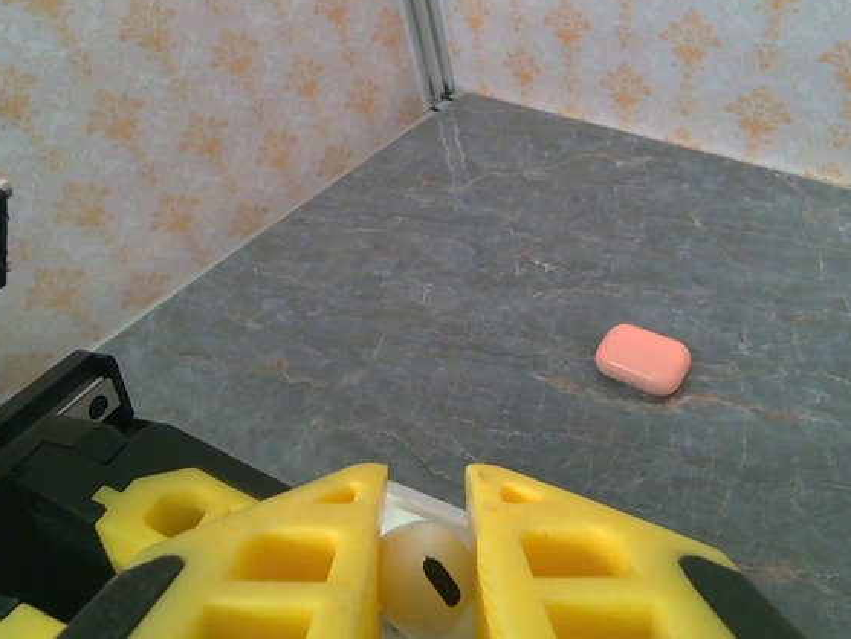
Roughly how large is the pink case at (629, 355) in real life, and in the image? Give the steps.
Actual size ≈ 6.1 cm
Opposite edges: (599, 344), (686, 376)
Size in pixels = √((686 − 599)² + (376 − 344)²) = 93 px
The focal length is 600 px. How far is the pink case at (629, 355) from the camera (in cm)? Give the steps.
Distance = focal length × actual size ÷ size in pixels = 600 × 6.1 ÷ 93 = 39.4 cm
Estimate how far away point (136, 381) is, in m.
0.532
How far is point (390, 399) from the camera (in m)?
0.455
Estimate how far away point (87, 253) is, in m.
0.621
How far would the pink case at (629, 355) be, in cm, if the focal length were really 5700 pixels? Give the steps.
Distance = focal length × actual size ÷ size in pixels = 5700 × 6.1 ÷ 93 = 373.9 cm
